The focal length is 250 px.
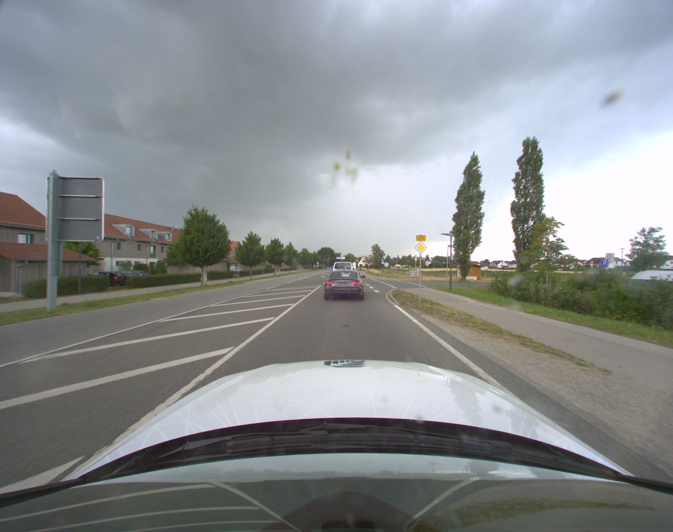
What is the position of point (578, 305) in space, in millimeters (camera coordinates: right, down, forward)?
(11574, 1975, 12274)

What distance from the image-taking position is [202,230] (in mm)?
22913

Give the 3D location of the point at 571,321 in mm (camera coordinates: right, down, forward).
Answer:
(7252, 1771, 7947)

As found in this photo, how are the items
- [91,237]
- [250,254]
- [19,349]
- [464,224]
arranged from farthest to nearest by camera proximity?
[250,254] → [464,224] → [91,237] → [19,349]

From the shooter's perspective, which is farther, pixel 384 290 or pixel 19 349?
pixel 384 290

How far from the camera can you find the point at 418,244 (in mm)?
11273

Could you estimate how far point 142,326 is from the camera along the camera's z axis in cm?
659

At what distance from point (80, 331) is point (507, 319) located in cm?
1197

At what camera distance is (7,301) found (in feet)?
51.1

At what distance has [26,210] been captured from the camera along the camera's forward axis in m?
29.8

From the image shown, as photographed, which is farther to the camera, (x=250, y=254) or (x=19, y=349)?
(x=250, y=254)

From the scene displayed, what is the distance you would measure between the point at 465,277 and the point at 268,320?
97.7ft

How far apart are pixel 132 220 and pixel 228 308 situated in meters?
52.6

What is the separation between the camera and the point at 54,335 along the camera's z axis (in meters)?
5.87

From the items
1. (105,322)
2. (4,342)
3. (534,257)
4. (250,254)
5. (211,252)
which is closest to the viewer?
(4,342)

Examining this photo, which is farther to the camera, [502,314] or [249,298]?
[249,298]

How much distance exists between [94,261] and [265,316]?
2213 cm

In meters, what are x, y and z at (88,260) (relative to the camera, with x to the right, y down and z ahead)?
(-20.49, -0.35, 20.40)

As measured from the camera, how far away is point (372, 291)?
50.8 feet

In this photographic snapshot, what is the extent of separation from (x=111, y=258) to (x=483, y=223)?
2048 inches

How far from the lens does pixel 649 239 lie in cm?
2990

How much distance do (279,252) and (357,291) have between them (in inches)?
1500

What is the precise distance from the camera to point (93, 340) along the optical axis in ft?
17.7
